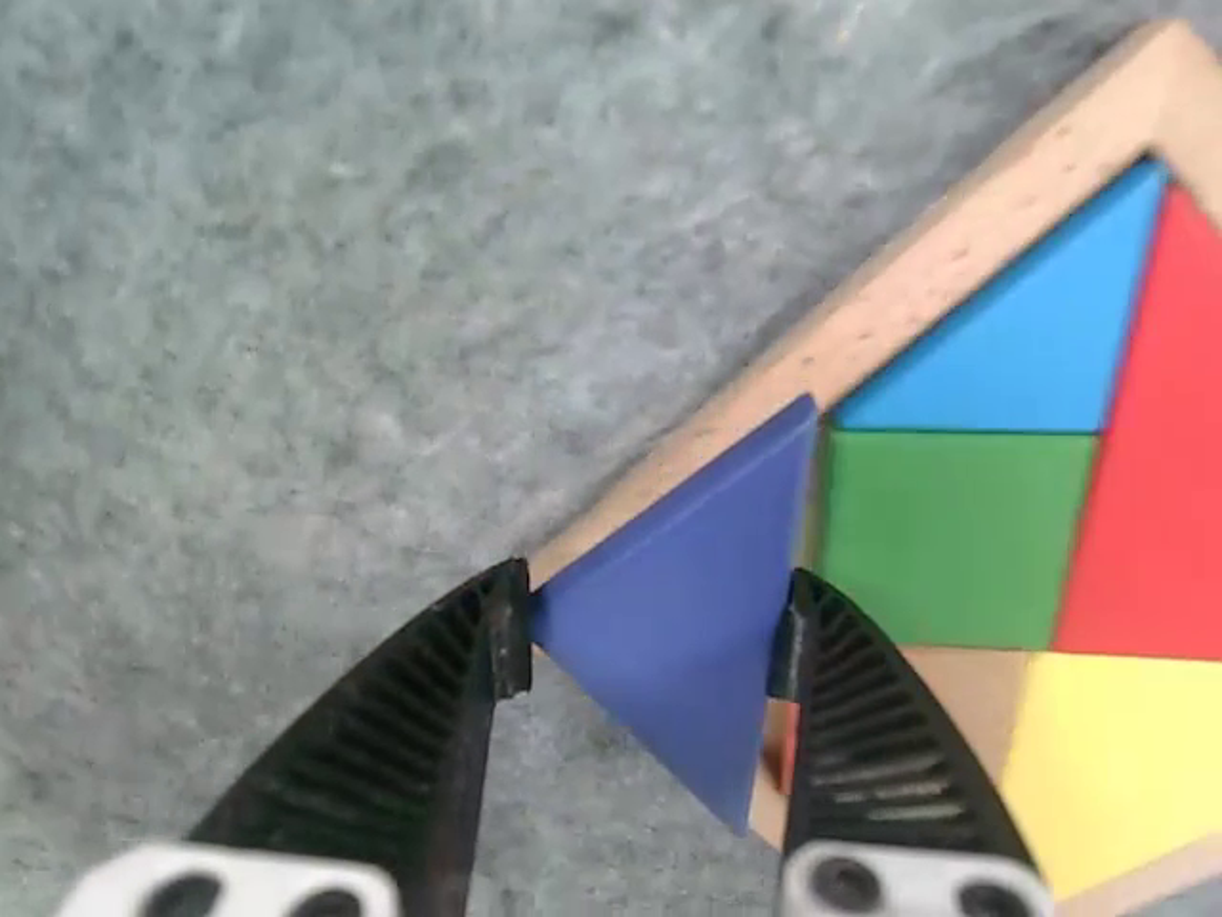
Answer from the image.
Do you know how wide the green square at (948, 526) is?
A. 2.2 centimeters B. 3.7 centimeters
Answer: B
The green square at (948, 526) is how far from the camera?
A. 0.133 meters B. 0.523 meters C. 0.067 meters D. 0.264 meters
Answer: A
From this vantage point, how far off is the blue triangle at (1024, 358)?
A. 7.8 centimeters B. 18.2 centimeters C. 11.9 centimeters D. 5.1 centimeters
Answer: C
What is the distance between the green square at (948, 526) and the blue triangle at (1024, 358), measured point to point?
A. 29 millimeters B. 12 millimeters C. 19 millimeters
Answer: A
